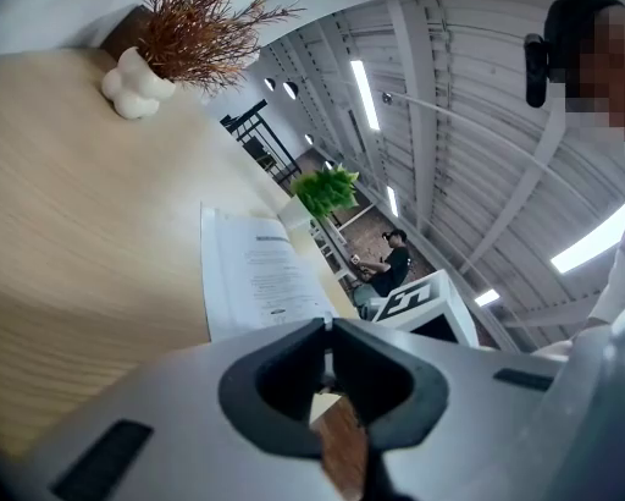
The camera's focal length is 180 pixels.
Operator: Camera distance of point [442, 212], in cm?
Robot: It's 331.5 cm away.
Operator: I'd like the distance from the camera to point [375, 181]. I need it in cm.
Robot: Around 456.2 cm.
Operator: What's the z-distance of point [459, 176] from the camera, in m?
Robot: It's 2.255 m away.
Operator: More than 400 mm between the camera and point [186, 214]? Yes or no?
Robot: No
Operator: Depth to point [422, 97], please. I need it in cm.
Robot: It's about 153.5 cm away.
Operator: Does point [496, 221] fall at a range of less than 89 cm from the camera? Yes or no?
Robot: No
